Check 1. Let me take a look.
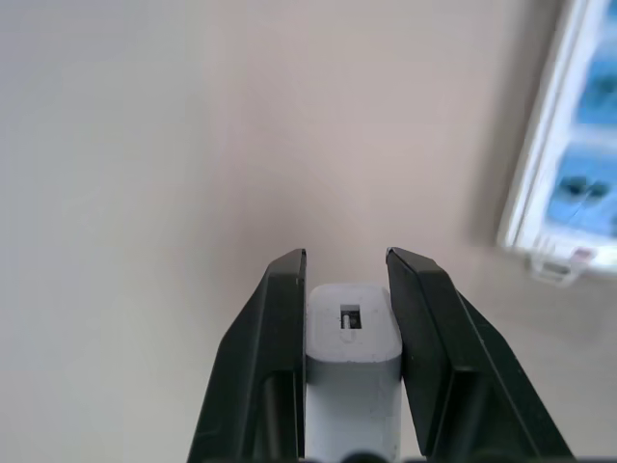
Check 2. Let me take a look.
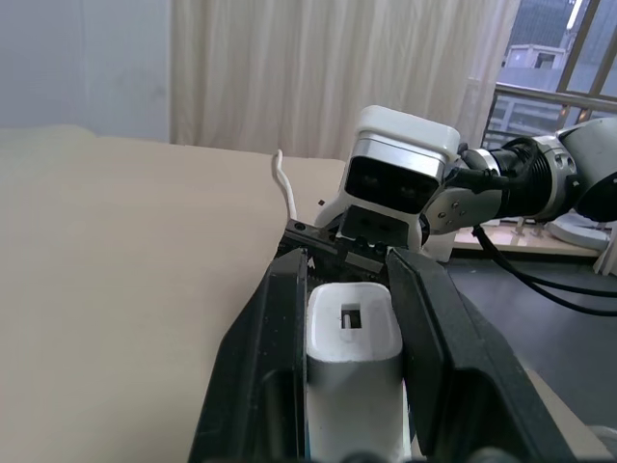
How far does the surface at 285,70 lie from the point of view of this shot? ~1240 mm
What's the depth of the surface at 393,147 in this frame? ~167 mm
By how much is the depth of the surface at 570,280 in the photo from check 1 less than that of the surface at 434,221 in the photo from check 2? 79 mm
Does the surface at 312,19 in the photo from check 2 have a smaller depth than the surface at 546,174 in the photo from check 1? no
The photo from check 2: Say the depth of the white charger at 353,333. ~84 mm
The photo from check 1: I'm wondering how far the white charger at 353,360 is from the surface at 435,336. ~20 mm
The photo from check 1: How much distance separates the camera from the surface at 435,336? ~65 mm
